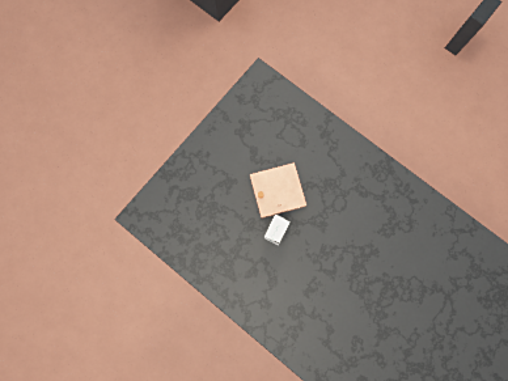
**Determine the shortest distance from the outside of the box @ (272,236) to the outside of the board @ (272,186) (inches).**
0.5

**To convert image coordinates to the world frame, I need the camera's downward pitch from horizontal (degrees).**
78

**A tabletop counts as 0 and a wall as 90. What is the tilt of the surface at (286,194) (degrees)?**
0

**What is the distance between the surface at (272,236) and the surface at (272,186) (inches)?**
6.0

